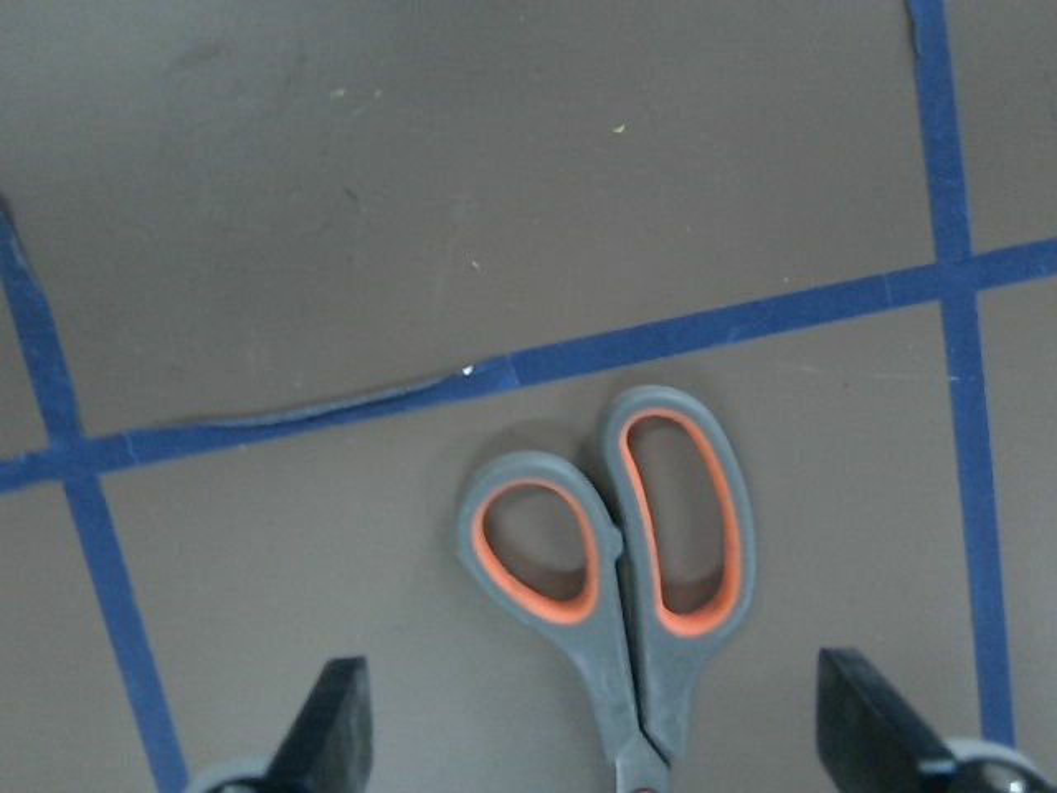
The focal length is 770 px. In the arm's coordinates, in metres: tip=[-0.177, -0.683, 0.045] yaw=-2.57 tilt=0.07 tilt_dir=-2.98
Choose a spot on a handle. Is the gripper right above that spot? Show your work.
Handle: pixel (677, 643)
Where the gripper would land: (564, 579)
Gap right in the picture ≈ 0.031 m
Gap up in the picture ≈ -0.019 m
Picture right, in the arm's axes = (cos(yaw), sin(yaw)) = (cos(-2.57), sin(-2.57)) = (-0.841, -0.541)
Picture up, in the arm's axes = (-sin(yaw), cos(yaw)) = (0.541, -0.841)
Move = gap right × picture right + gap up × picture up = 0.031 × (-0.841, -0.541) + (-0.019) × (0.541, -0.841) = (-0.036, -0.001) m
New position = tip + move = (-0.177, -0.683) + (-0.036, -0.001) = (-0.213, -0.684) m
Distance to move = √((-0.036)² + (-0.001)²) = 0.036 m
Lined up (within 0.02 m)? 0.036 ≥ 0.02, so no
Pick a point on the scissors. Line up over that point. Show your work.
Scissors: pixel (636, 651)
Where the gripper would land: (564, 579)
Gap right in the picture ≈ 0.020 m
Gap up in the picture ≈ -0.021 m
Picture right, in the arm's axes = (cos(yaw), sin(yaw)) = (cos(-2.57), sin(-2.57)) = (-0.841, -0.541)
Picture up, in the arm's axes = (-sin(yaw), cos(yaw)) = (0.541, -0.841)
Move = gap right × picture right + gap up × picture up = 0.020 × (-0.841, -0.541) + (-0.021) × (0.541, -0.841) = (-0.028, 0.007) m
New position = tip + move = (-0.177, -0.683) + (-0.028, 0.007) = (-0.205, -0.676) m
Distance to move = √((-0.028)² + 0.007²) = 0.029 m
Already lined up (within 0.02 m)? 0.029 ≥ 0.02, so no
